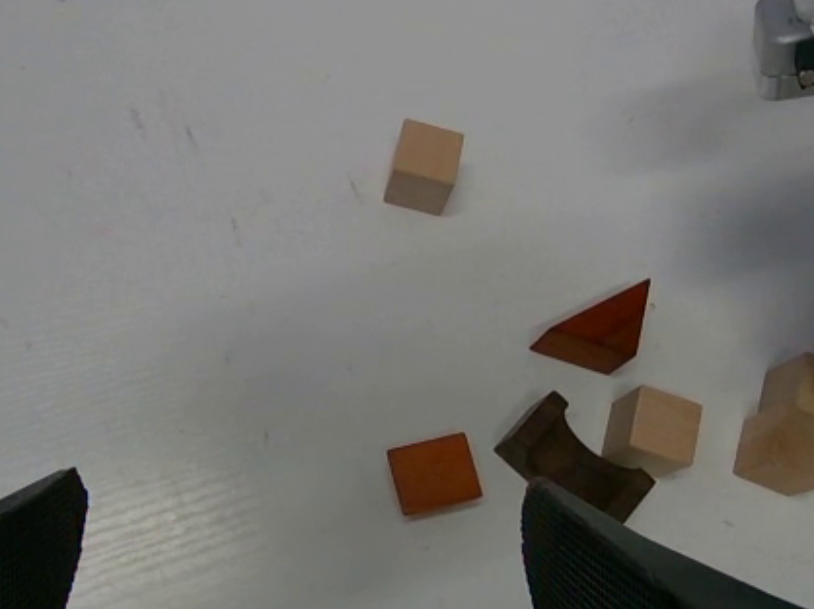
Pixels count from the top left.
Suppose a hand presses on the camera-view left side of the red triangle and shoves it sideways; will the red triangle go away from the gripper or toward the gripper? away from the gripper
If you convert top-origin pixel y to y-up coordinates using y' = height - y, which has the smaller y', the red triangle or the reddish square? the reddish square
Which edge of the image, left or right, should be trimmed inward to remove the reddish square while keeping the tan cube located at (653,425)? left
Moving the red triangle away from the photo's centre by pulling: which side is the puller on, left or right? right
Reading the image line by line, starting at the top like a page of text, which of the reddish square or the red triangle comes later? the reddish square
Should a centred tool travel towards or away from the right side of the frame to grab the tan cube located at (653,425)? towards
